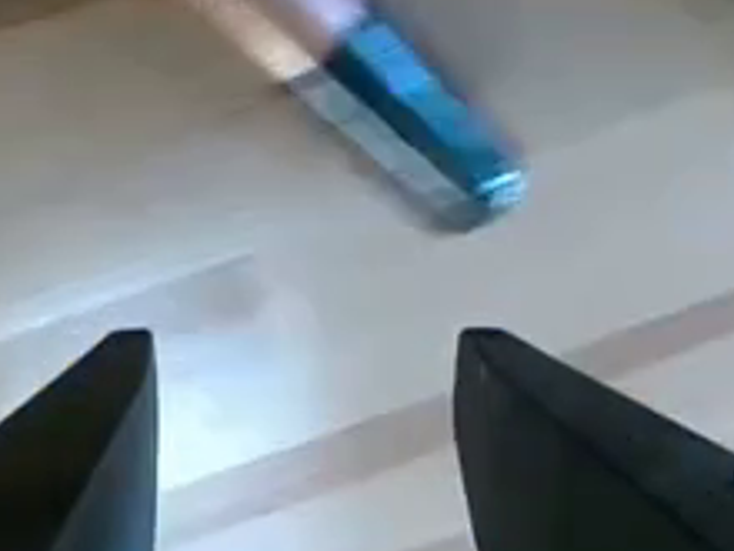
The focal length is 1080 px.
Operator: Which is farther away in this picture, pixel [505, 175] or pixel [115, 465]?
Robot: Pixel [505, 175]
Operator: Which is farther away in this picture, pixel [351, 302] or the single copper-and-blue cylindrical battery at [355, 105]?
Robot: Pixel [351, 302]
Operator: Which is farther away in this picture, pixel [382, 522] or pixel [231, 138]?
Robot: Pixel [382, 522]
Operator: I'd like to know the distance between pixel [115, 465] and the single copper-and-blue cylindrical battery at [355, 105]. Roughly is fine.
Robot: Approx. 2 in
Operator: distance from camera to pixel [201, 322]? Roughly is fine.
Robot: Approx. 6 in
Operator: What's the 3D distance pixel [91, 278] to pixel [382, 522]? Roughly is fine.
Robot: Approx. 3 in
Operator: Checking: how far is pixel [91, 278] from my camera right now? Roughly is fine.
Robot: Approx. 5 in
